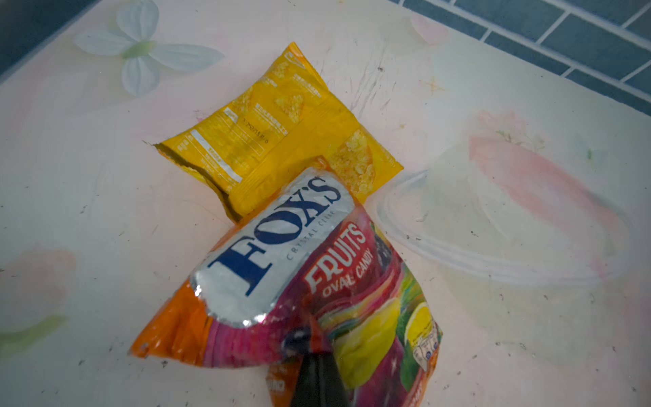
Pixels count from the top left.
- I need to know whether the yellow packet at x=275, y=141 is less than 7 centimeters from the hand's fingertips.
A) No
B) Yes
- A)
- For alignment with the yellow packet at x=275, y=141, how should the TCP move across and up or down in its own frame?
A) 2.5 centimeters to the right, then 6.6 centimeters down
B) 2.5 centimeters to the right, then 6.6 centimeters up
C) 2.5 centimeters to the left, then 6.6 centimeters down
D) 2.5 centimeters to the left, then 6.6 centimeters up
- D)
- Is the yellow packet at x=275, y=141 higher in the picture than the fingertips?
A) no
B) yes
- B)
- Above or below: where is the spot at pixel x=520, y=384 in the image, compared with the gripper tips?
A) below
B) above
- A)
